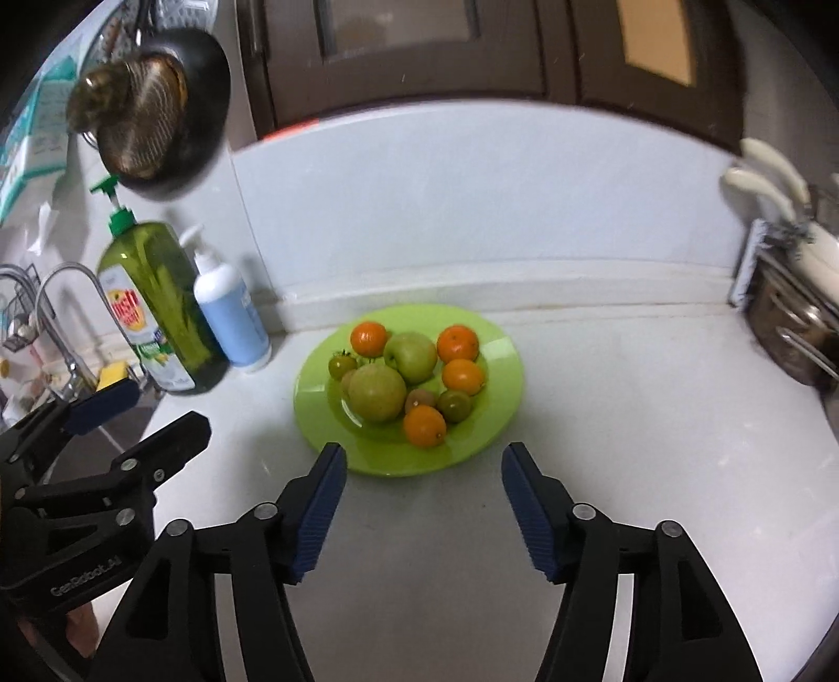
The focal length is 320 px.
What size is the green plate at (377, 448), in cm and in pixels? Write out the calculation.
True size ≈ 21.9 cm
Edge pixels: (295, 412), (522, 367)
Size in the image = sqrt((522 - 295)^2 + (412 - 367)^2) = 231 px
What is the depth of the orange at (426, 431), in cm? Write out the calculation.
True size ≈ 3.4 cm
Edge pixels: (416, 406), (433, 446)
Size in the image = sqrt((433 - 416)^2 + (446 - 406)^2) = 43 px
Depth = focal length * true size / size in the image = 320 * 3.4 / 43 = 25.3 cm
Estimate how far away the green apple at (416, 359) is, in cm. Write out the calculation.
True size ≈ 5.0 cm
Edge pixels: (391, 337), (432, 373)
Size in the image = sqrt((432 - 391)^2 + (373 - 337)^2) = 55 px
Depth = focal length * true size / size in the image = 320 * 5.0 / 55 = 29.1 cm
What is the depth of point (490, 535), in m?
0.205
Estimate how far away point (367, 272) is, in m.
0.381
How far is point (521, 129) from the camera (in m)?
0.261
